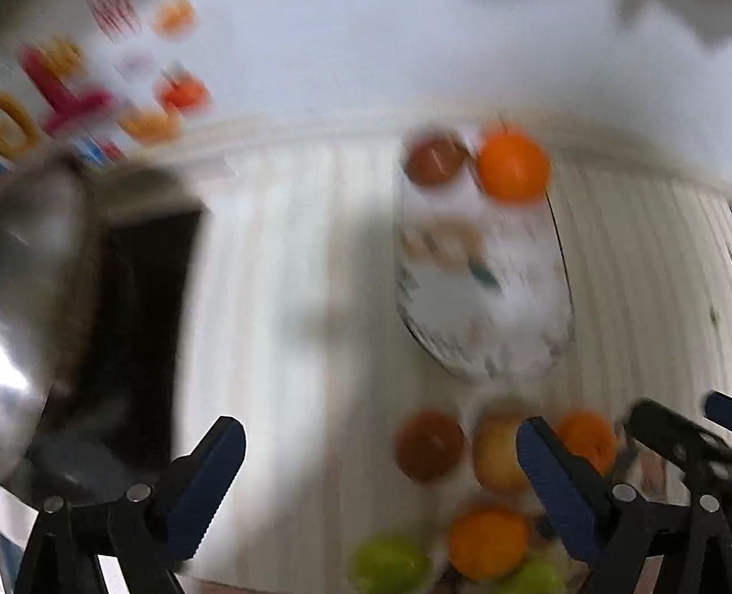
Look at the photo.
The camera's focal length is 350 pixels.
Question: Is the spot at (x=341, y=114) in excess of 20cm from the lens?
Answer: Yes.

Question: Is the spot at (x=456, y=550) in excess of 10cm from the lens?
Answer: Yes.

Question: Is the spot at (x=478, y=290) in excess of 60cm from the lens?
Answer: No.

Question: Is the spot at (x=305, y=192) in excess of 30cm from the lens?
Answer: Yes.

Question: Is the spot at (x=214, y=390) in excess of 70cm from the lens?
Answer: No.

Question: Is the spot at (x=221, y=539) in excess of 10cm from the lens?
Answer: Yes.

